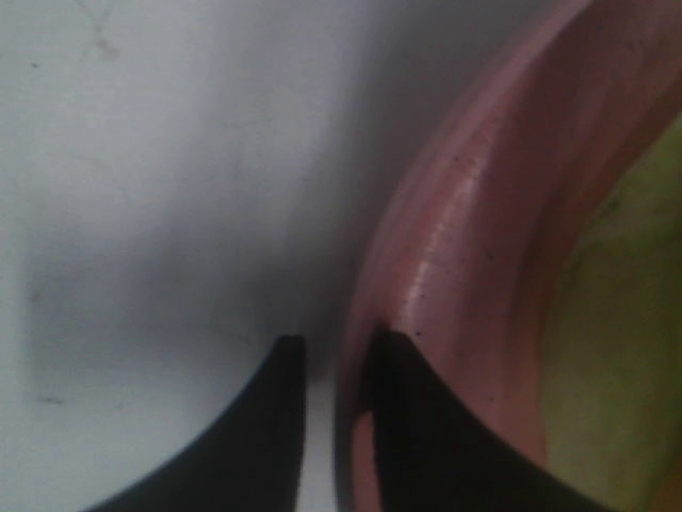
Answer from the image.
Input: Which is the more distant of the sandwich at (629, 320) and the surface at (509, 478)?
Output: sandwich at (629, 320)
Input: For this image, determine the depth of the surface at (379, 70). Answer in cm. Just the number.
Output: 11.4
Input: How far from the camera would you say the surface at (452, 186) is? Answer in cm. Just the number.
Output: 11.3
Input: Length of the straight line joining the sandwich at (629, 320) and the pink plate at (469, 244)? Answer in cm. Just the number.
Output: 3.6
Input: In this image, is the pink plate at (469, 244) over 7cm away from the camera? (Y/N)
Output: Y
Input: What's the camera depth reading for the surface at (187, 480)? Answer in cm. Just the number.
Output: 6.5
